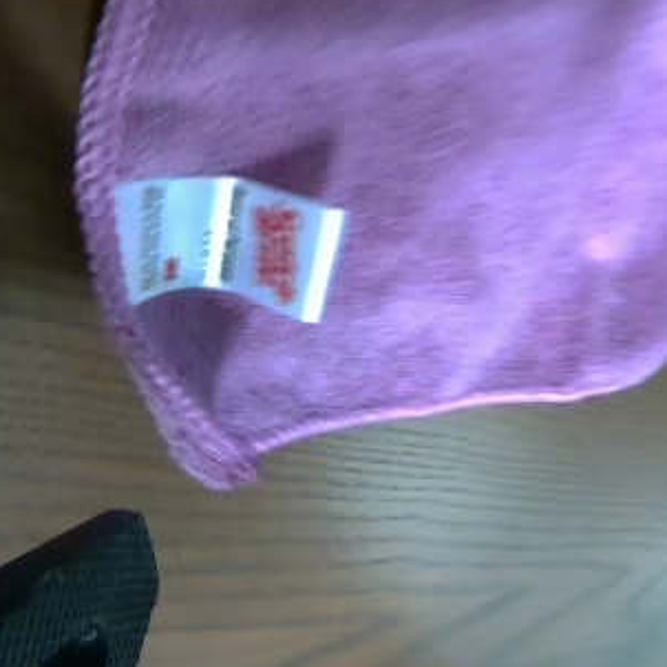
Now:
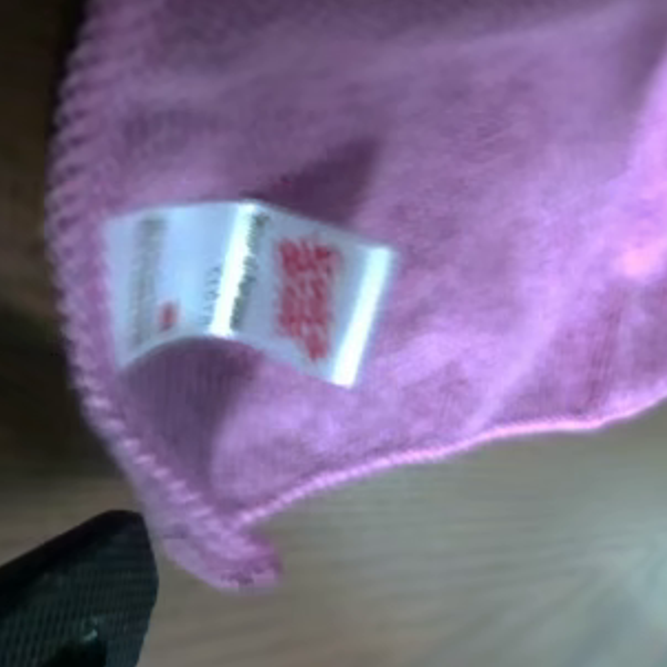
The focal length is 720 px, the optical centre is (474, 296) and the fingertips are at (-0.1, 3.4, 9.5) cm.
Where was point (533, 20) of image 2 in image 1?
[453, 31]
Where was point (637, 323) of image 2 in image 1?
[610, 304]
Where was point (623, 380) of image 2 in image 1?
[599, 356]
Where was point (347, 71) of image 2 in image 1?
[302, 74]
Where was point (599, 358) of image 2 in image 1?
[575, 336]
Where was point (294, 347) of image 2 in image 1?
[270, 293]
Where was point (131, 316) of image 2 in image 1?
[141, 265]
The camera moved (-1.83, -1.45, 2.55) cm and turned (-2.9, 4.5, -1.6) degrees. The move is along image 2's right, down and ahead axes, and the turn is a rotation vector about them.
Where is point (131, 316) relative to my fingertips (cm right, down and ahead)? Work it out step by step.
In image 1: (141, 265)
Lens distortion: small
Corrected for the turn = (141, 265) rotated by (2.9, -4.5, 1.6) degrees = (70, 216)
Shift in y = 216 - 316 = -100 px
Pixels from centre = 216 - 296 = -80 px
Depth = (focal length * move down - pixels from centre * move ahead) / shift = (720 * (-1.45) - (-80) * 2.55) / (-100) = (-1044 - (-204)) / (-100) = -840 / (-100) = 8.4 cm
Right of the camera = (x - centre x) * depth / focal length = (131 - 474) * 8.4 / 720 = -4.0 cm
Down from the camera = (y - centre y) * depth / focal length = (316 - 296) * 8.4 / 720 = 0.2 cm
From the fingertips = (right, down, depth) - fingertips = (-4.0, 0.2, 8.4) - (-0.1, 3.4, 9.5) = (-3.9, -3.2, -1.1) cm
If I closed now, would that point be between the fingertips? no
